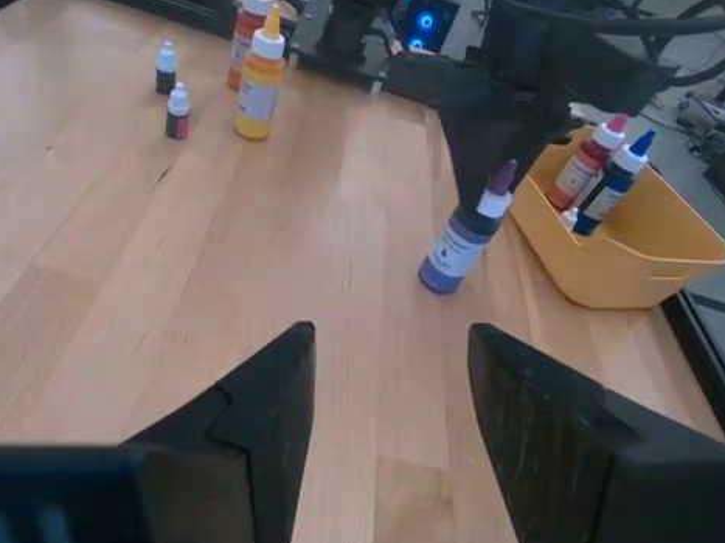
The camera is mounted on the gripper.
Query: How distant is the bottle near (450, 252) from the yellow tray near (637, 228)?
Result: 25.5 cm
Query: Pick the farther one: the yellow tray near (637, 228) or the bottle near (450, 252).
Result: the yellow tray
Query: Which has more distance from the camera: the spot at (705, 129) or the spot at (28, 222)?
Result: the spot at (705, 129)
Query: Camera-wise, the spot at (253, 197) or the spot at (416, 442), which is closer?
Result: the spot at (416, 442)
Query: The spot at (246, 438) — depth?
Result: 6.2 cm
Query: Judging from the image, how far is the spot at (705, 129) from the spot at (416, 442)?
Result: 377.3 cm
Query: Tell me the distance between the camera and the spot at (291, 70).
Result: 59.0 cm
